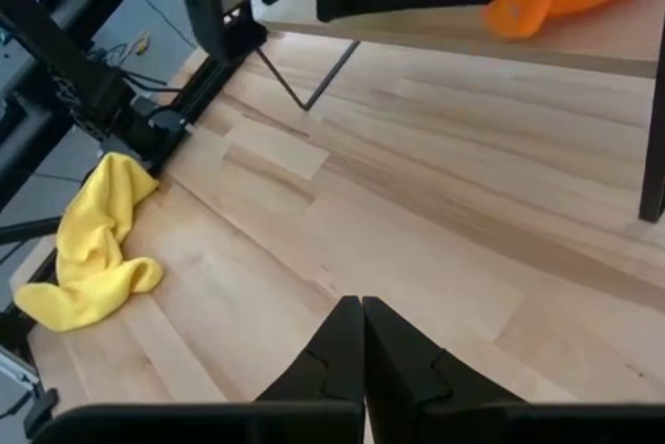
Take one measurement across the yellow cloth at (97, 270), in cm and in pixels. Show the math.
True size: about 25.4 cm
Endpoints: (60, 331), (152, 180)
Size in the image = sqrt((152 - 60)^2 + (331 - 180)^2) = 177 px
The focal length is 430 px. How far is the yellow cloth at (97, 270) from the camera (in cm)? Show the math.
Distance = focal length * true size / size in the image = 430 * 25.4 / 177 = 61.7 cm
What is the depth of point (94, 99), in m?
0.579
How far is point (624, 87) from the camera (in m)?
0.362
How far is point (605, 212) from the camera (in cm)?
32.5
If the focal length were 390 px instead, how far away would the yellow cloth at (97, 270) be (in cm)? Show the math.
Distance = focal length * true size / size in the image = 390 * 25.4 / 177 = 56.0 cm
